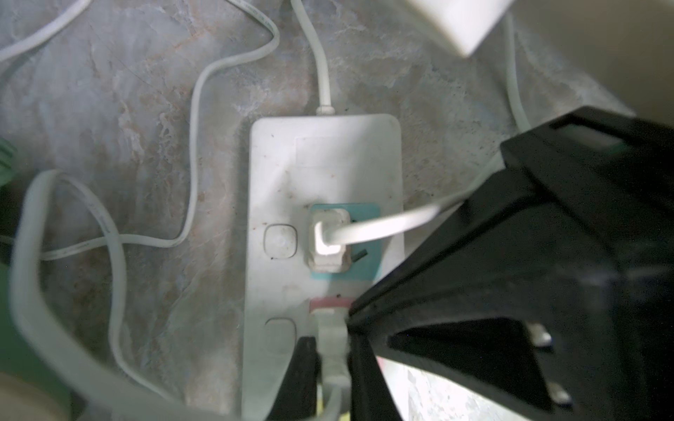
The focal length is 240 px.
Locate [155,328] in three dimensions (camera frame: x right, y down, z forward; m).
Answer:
(-0.108, 0.066, 0.142)

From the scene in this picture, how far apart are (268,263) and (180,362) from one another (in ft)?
0.287

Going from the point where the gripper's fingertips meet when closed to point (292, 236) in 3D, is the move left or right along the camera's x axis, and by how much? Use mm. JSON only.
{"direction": "left", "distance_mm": 20}

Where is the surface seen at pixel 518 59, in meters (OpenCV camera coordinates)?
(0.115, -0.089, 0.146)

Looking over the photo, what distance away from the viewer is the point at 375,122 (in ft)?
0.403

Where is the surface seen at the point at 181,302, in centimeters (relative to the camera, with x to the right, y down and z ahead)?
(-9.2, 5.1, 14.3)

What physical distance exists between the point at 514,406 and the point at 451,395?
65 millimetres

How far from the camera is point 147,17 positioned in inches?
6.28

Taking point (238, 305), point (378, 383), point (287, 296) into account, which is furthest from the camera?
point (238, 305)

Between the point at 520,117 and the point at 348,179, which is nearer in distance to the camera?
the point at 348,179

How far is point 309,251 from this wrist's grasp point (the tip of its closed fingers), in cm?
4.0

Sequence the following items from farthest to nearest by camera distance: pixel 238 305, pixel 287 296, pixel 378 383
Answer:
pixel 238 305 > pixel 287 296 > pixel 378 383

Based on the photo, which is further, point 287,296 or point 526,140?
point 287,296

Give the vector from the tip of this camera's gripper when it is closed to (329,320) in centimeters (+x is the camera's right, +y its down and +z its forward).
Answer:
(-0.2, -0.8, 0.5)

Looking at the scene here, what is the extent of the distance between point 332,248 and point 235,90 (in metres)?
0.119

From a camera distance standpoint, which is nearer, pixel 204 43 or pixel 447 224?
pixel 447 224

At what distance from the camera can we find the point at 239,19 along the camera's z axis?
15.6cm

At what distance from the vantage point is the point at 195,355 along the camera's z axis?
14.0 centimetres

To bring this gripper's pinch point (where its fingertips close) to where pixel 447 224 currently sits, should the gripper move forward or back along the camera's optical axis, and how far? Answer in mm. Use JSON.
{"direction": "back", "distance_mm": 18}

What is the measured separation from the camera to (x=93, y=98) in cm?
15.7

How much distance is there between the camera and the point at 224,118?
151mm

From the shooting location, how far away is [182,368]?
14.0 centimetres

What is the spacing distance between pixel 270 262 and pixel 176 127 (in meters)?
0.109

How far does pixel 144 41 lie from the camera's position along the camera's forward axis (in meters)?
0.158

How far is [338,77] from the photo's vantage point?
15.0cm

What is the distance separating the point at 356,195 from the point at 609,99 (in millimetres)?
165

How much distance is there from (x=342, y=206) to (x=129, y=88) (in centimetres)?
16.3
